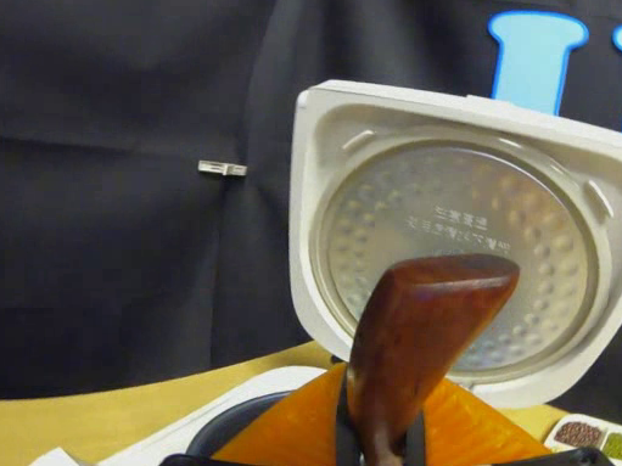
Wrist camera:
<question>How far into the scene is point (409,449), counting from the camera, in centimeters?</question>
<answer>9 centimeters</answer>
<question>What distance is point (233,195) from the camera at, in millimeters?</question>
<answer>791 millimeters</answer>
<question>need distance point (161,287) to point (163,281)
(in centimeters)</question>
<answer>2 centimeters</answer>
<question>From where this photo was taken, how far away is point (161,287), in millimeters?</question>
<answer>895 millimeters</answer>
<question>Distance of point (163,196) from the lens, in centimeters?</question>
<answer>82 centimeters</answer>
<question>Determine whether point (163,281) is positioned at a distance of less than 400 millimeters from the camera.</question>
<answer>no</answer>
